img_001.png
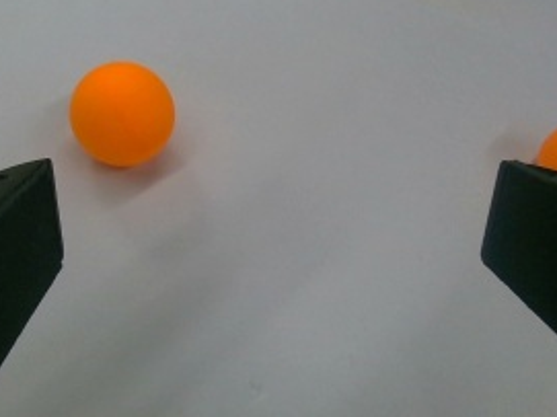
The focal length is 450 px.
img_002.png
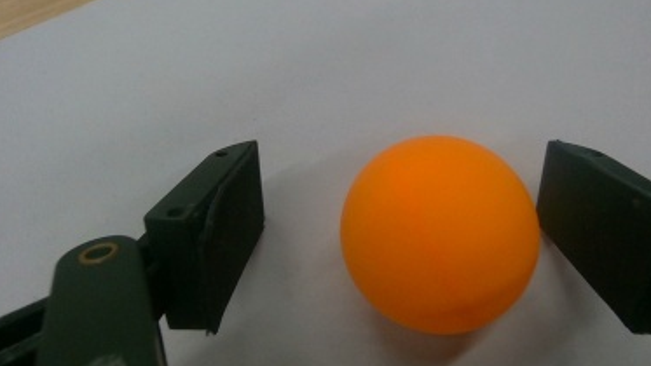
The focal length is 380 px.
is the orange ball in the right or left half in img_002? right
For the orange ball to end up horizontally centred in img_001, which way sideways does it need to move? right
